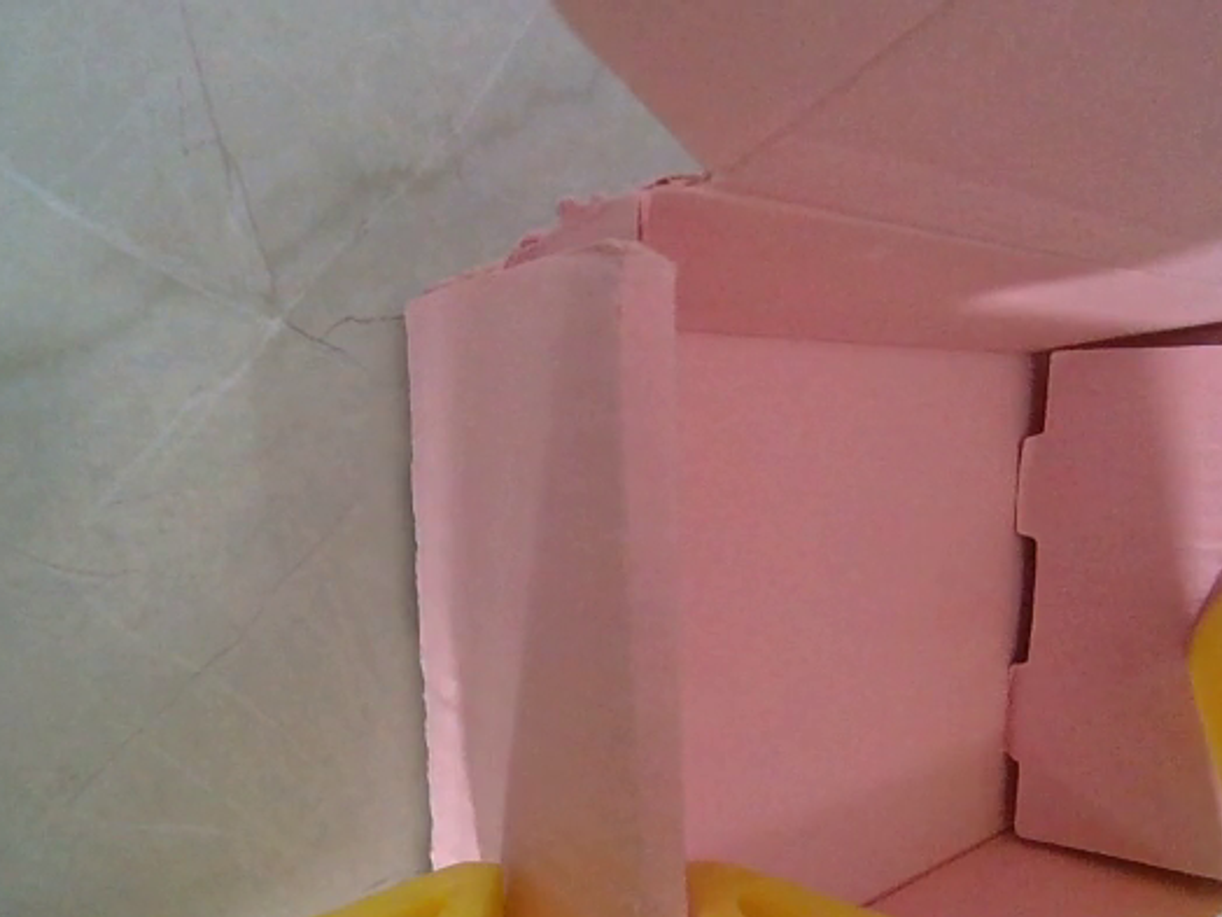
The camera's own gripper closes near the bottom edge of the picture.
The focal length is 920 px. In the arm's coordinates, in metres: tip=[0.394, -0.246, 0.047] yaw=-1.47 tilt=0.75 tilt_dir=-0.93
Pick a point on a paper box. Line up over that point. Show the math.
Paper box: at (822, 561)
Where the gripper would land: (463, 836)
Offset right in the image ≈ 0.064 m
Offset up in the image ≈ 0.031 m
Image right, in the arm's axes = (cos(yaw), sin(yaw)) = (cos(-1.47), sin(-1.47)) = (0.101, -0.995)
Image up, in the arm's axes = (-sin(yaw), cos(yaw)) = (0.995, 0.101)
Move = offset right × image right + offset up × image up = 0.064 × (0.101, -0.995) + 0.031 × (0.995, 0.101) = (0.037, -0.061) m
New position = tip + move = (0.394, -0.246) + (0.037, -0.061) = (0.431, -0.307) m
Length of the move = √(0.037² + (-0.061)²) = 0.071 m
Already lined up (within 0.02 m)? 0.071 ≥ 0.02, so no
